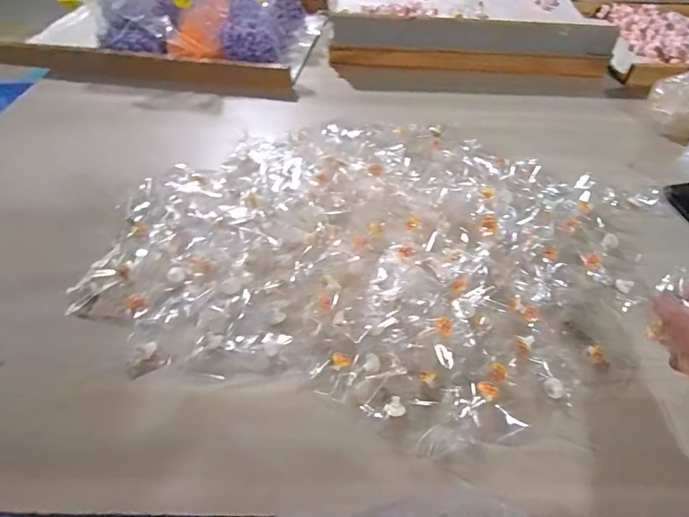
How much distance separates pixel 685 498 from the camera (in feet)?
1.20

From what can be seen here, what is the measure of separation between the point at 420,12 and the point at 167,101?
533 millimetres

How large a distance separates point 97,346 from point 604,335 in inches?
22.53

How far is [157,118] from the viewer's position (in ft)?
2.66

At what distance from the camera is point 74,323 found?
535mm

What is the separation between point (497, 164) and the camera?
0.62m

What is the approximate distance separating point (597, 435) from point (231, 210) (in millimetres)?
490

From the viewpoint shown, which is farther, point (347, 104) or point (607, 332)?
point (347, 104)

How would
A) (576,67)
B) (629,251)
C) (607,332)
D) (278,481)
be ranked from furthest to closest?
(576,67) → (629,251) → (607,332) → (278,481)

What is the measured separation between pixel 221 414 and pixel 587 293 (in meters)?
0.43

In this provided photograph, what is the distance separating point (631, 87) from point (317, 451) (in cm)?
89.0

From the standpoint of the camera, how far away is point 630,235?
54.9cm

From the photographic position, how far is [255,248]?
1.808ft

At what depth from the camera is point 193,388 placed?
18.47 inches

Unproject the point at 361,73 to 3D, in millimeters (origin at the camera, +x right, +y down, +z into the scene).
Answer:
(41, -406, 913)

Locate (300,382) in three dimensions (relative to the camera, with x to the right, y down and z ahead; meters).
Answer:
(-0.043, 0.130, 0.465)

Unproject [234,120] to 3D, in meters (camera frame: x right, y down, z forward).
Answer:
(-0.199, -0.259, 0.808)

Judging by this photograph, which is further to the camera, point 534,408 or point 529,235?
point 529,235

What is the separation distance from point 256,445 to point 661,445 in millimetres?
396

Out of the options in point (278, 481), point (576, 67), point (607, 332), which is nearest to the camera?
point (278, 481)

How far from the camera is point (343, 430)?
43.1 cm

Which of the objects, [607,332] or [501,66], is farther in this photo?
[501,66]

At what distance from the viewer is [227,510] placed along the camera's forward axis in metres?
0.41
